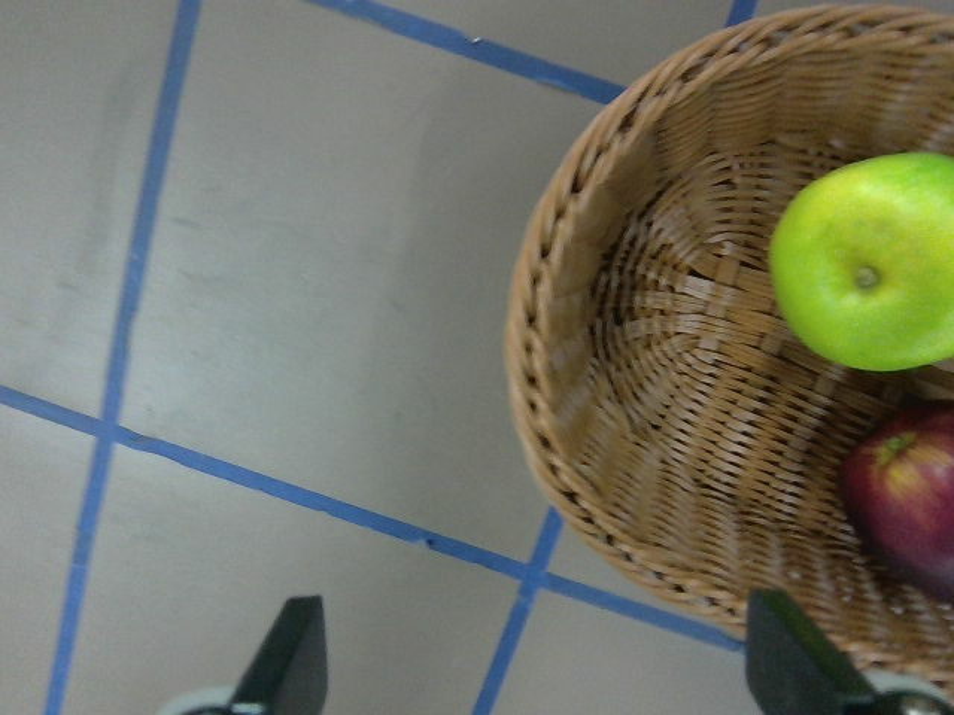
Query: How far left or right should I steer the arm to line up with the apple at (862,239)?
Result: My estimate is 122mm to the right.
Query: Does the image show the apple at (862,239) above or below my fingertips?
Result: The apple at (862,239) appears above the fingertips in the image.
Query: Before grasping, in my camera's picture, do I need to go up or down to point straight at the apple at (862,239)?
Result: Move the hand up.
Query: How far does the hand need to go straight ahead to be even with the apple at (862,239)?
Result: Looks like 93mm.
